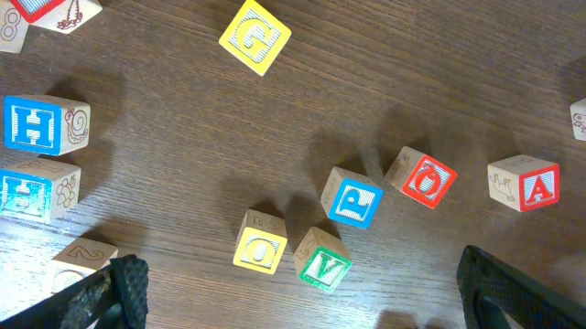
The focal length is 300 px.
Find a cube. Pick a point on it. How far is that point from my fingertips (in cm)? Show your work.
Where the fingertips would meet: at (290, 270), depth ~ 9.5 cm
Cube: at (255, 37), depth ~ 16.8 cm
Ahead = object depth - fingertip depth = 16.8 - 9.5 = 7.3 cm
Right of the fingertips ~ -2.1 cm
Down from the fingertips ~ -10.6 cm
Distance = sqrt(ahead**2 + right**2 + down**2) = sqrt(7.3**2 + (-2.1)**2 + (-10.6)**2) = 13.0 cm
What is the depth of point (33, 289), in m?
0.228
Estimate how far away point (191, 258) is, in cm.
23.3
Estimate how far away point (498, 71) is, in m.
0.218
